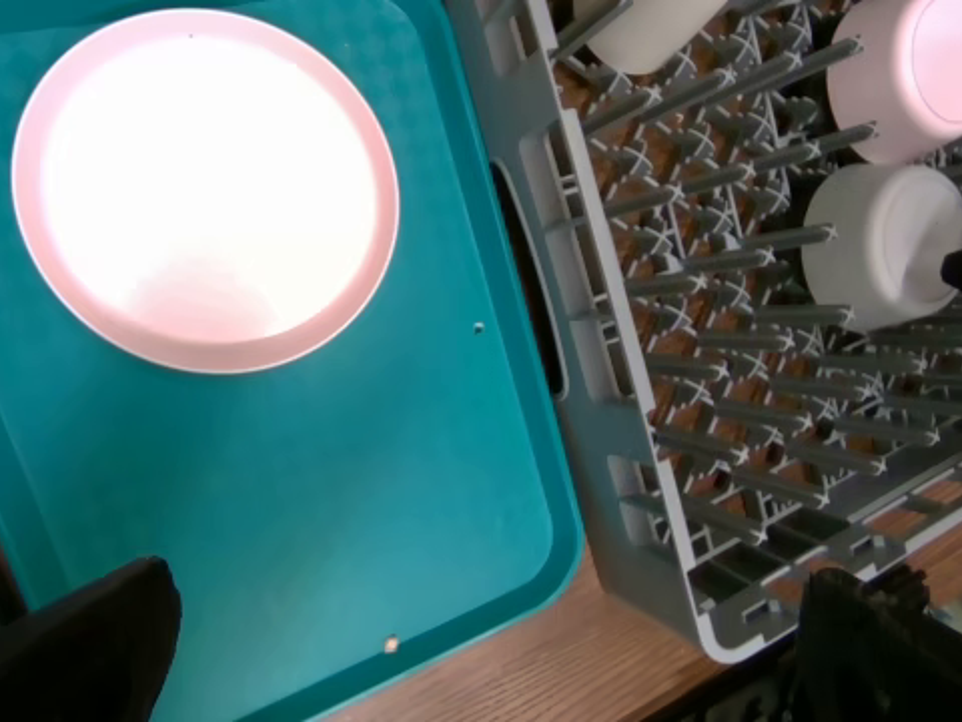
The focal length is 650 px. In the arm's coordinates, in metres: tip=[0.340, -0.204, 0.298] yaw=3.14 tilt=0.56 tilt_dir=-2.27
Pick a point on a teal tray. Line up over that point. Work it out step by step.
Teal tray: at (339, 484)
Spot straight below the gripper: (293, 400)
Gap right in the picture ~ 0.026 m
Gap up in the picture ~ -0.051 m
Picture right, in the arm's axes = (cos(yaw), sin(yaw)) = (cos(3.14), sin(3.14)) = (-1.000, 0.002)
Picture up, in the arm's axes = (-sin(yaw), cos(yaw)) = (-0.002, -1.000)
Move = gap right * picture right + gap up * picture up = 0.026 * (-1.000, 0.002) + (-0.051) * (-0.002, -1.000) = (-0.026, 0.051) m
Goal = tip + move = (0.340, -0.204) + (-0.026, 0.051) = (0.314, -0.153) m
Distance to move = sqrt((-0.026)**2 + 0.051**2) = 0.057 m
Lined up to begin with (within 0.02 m)? 0.057 >= 0.02, so no
